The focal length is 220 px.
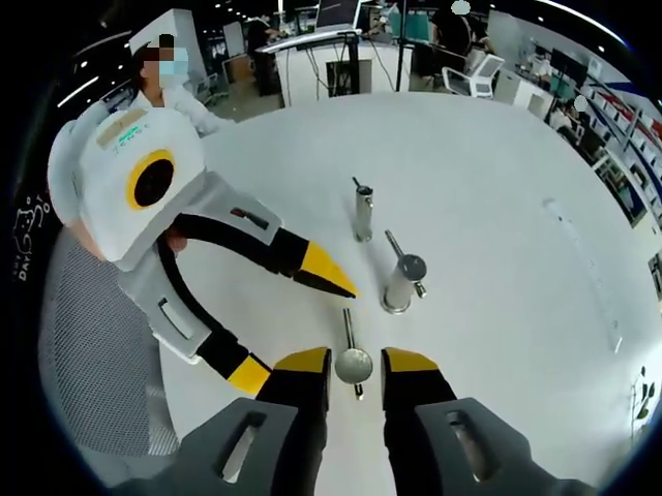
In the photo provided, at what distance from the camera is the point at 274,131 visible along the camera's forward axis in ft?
1.155

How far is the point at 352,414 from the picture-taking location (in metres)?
0.135

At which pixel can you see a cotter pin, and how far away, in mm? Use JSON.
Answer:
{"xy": [350, 329], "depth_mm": 170}

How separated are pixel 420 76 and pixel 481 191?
3161 mm

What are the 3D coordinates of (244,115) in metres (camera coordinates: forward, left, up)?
(2.145, 1.261, 1.719)

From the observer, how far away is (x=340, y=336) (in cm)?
17.0

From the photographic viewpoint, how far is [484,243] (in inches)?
8.23

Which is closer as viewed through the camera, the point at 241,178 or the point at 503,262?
the point at 503,262

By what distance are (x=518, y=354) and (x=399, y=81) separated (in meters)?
1.945

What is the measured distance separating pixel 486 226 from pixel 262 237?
23.9cm

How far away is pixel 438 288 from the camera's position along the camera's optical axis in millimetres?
187

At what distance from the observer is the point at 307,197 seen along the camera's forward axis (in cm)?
25.1

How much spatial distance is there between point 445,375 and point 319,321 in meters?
0.117

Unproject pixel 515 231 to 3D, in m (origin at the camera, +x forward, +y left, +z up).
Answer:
(0.216, -0.217, 0.025)

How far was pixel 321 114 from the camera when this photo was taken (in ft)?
1.249

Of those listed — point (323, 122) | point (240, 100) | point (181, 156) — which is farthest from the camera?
point (240, 100)

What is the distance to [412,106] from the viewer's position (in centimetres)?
39.7
